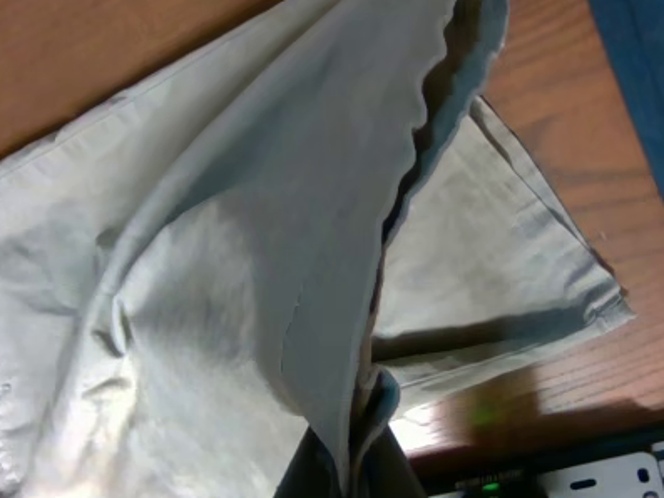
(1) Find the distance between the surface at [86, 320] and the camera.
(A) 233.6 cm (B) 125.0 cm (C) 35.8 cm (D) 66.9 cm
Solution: C
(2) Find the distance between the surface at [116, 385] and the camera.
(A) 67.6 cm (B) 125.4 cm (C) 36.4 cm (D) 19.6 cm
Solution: C
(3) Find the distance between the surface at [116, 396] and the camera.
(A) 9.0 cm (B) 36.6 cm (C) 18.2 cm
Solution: B
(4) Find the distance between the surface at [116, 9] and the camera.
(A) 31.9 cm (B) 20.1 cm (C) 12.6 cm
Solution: A
